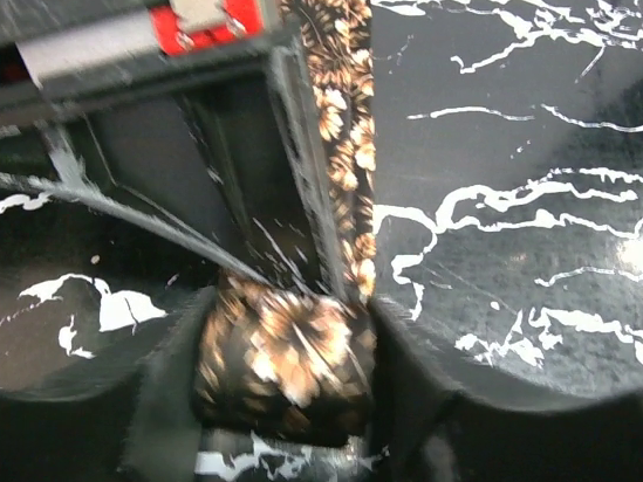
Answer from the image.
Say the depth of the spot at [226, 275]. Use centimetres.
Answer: 13.3 cm.
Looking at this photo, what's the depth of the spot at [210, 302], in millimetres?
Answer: 126 mm.
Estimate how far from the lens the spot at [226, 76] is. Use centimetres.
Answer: 8.9 cm.
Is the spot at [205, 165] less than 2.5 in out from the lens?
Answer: No.
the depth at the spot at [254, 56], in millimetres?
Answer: 86 mm.
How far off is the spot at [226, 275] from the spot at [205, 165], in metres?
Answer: 0.037 m.
